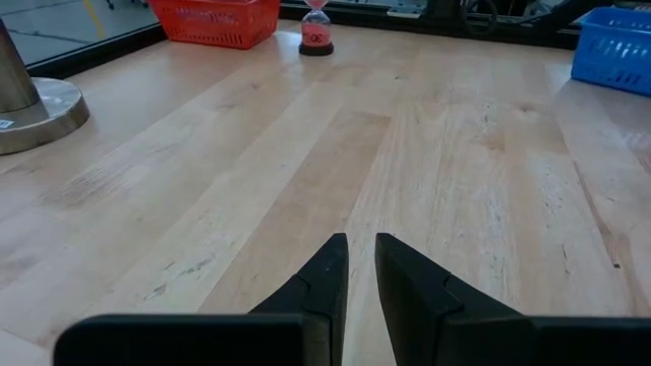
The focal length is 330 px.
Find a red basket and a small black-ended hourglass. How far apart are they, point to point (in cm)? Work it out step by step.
Red basket: at (234, 23), depth ≈ 41.0 cm
Small black-ended hourglass: at (317, 46), depth ≈ 40.9 cm
Gap across the image ≈ 10.9 cm
Depth gap = 41.0 − 40.9 = 0.1 cm
Total distance = √(gap across the image² + depth gap²) = √(10.9² + 0.1²) = 10.9 cm
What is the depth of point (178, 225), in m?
0.189
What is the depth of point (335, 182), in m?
0.220
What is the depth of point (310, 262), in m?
0.081
